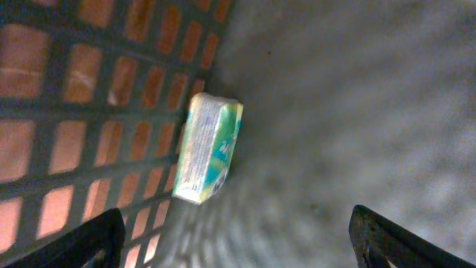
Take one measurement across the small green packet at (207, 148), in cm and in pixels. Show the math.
True size ~ 7.8 cm
Opposite edges: (195, 203), (219, 97)
Size in pixels = sqrt((219 - 195)**2 + (203 - 97)**2) = 109 px
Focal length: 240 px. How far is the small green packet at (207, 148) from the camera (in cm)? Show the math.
Distance = focal length * true size / size in pixels = 240 * 7.8 / 109 = 17.2 cm
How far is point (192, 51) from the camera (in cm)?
18.2
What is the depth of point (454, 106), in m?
0.16
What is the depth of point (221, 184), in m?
0.21
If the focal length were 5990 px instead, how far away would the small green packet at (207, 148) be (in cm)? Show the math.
Distance = focal length * true size / size in pixels = 5990 * 7.8 / 109 = 428.6 cm
